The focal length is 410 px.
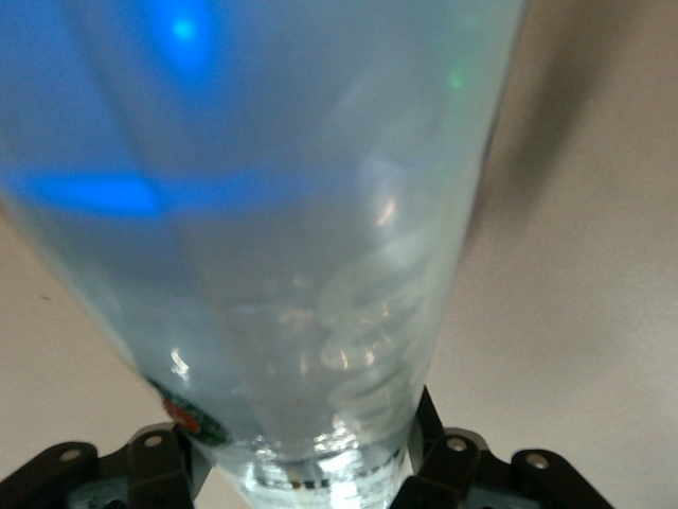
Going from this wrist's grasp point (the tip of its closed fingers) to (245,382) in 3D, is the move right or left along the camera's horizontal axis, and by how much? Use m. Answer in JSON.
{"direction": "left", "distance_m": 0.023}

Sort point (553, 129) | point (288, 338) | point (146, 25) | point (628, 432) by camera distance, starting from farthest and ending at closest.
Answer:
point (628, 432), point (288, 338), point (553, 129), point (146, 25)

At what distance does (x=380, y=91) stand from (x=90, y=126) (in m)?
0.07

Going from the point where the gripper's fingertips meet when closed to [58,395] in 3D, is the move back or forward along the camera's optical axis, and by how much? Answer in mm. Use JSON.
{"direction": "forward", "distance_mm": 48}

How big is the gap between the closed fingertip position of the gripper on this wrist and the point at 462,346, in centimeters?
8.0

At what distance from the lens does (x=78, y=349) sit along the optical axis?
0.593 ft

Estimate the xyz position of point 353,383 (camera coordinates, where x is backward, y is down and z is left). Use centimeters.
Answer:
(-14.4, 4.4, -0.4)

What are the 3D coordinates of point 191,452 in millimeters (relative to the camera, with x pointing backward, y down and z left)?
(-121, 57, 45)

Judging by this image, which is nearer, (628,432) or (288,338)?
(288,338)

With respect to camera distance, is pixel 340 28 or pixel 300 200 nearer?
pixel 340 28

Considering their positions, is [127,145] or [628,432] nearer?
[127,145]

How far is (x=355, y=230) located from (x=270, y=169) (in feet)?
0.11

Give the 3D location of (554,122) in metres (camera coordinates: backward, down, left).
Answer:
(-0.112, -0.038, -0.058)

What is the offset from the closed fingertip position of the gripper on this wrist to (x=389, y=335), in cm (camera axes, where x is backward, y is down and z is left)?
(-0.1, -3.2, -2.9)

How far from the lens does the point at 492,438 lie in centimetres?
30.3

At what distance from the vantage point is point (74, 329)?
169mm

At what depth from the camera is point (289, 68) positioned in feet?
0.31

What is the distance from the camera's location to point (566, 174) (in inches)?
4.95

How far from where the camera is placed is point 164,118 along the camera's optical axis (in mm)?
101

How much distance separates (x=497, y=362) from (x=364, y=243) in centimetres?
12.3

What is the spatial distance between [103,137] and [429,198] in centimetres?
9.3

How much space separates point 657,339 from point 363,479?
17.0 cm

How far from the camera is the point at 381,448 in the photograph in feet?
0.48

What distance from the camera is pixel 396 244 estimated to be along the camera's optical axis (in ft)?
0.46

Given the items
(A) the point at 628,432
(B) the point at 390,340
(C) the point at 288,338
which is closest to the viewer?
(C) the point at 288,338

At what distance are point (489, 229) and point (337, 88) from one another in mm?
74

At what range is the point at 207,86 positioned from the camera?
96 mm
